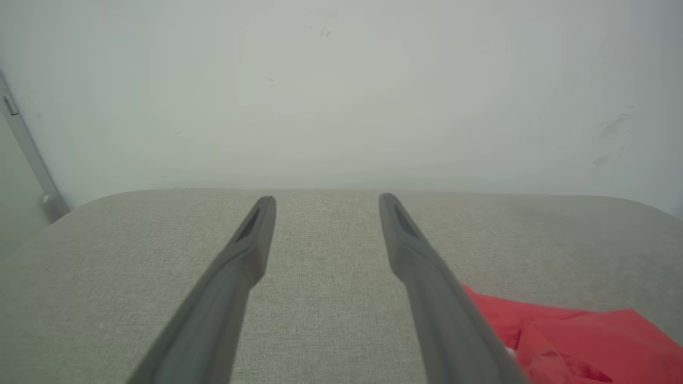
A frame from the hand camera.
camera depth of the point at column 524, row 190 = 28 in
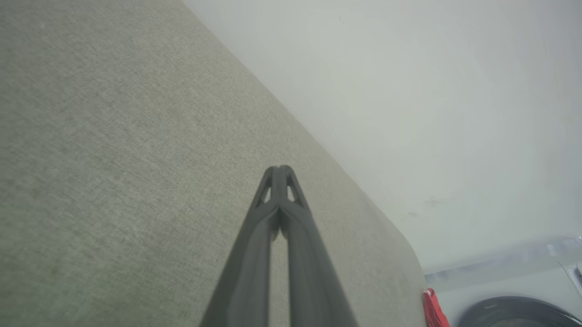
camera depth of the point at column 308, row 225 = 3 in
